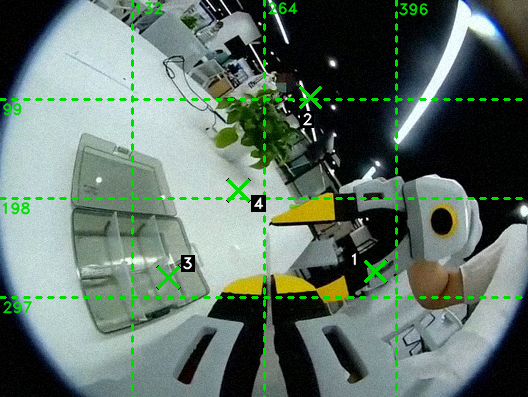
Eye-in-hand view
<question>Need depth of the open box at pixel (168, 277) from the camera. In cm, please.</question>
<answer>19.7 cm</answer>
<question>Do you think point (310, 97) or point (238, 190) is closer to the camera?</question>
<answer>point (238, 190)</answer>
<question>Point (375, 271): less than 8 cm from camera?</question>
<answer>no</answer>
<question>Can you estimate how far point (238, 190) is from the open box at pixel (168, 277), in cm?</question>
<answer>44.6 cm</answer>
